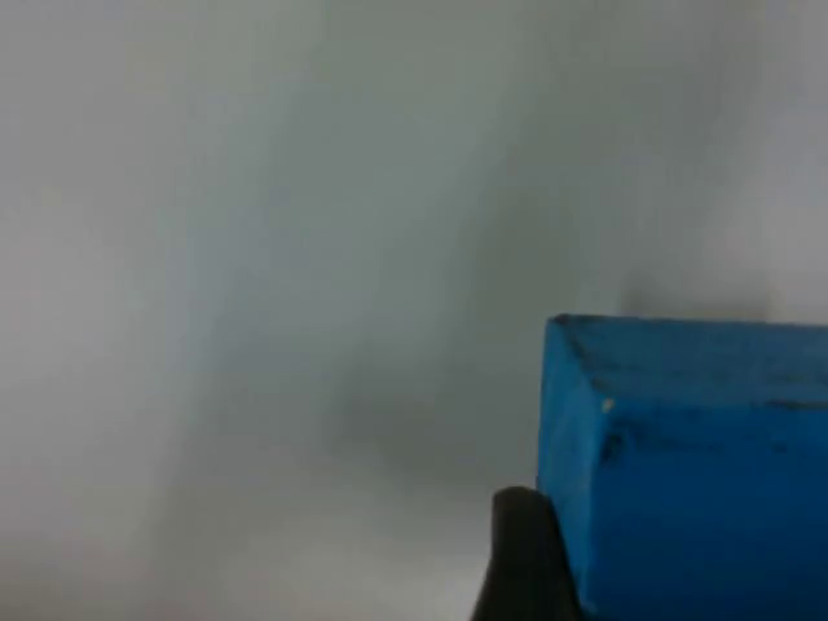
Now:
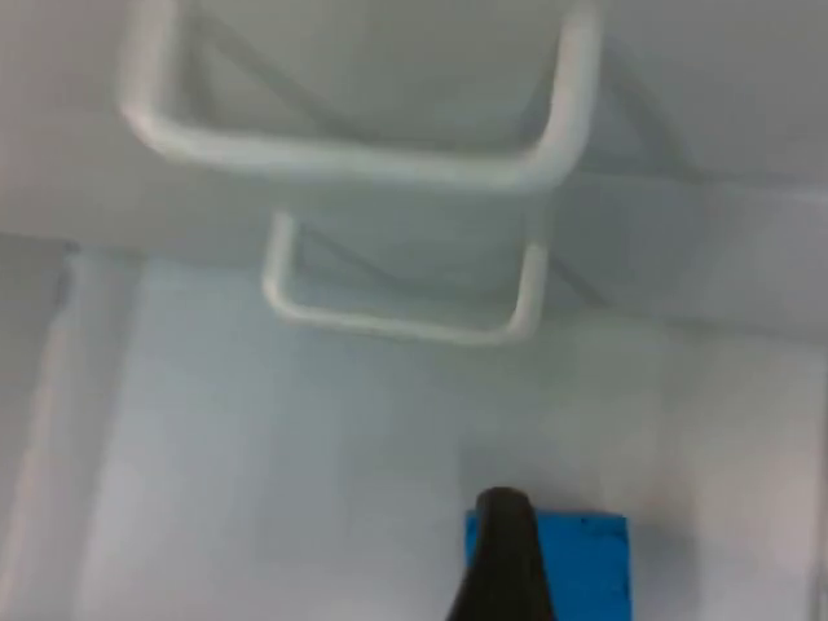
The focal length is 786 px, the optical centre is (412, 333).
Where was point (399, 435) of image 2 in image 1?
[448, 207]
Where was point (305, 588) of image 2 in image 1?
[278, 453]
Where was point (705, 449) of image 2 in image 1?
out of view
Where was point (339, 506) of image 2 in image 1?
[340, 322]
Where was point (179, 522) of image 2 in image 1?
[59, 331]
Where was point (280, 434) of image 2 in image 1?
[238, 192]
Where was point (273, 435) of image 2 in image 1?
[227, 194]
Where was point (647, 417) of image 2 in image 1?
out of view
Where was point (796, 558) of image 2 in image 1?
out of view
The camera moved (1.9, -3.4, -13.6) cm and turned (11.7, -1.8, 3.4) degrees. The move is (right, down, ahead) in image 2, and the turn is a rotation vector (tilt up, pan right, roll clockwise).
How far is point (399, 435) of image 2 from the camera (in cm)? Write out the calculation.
In image 1: (448, 207)
Lens distortion: small
Without the rotation = (448, 207) rotated by (-11.7, 1.8, -3.4) degrees = (470, 366)
Parallax in x = 470 - 399 = 71 px
Pixels from centre = 470 - 412 = 58 px
Depth = (focal length * move right - pixels from centre * move ahead) / parallax = (786 * 1.9 - 58 * (-13.6)) / 71 = (1493.4 - (-788.8)) / 71 = 2282.2 / 71 = 32.1 cm
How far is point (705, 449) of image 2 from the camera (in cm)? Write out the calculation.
In image 1: out of view, so can't triangulate
Depth by eye: about 31.1 cm
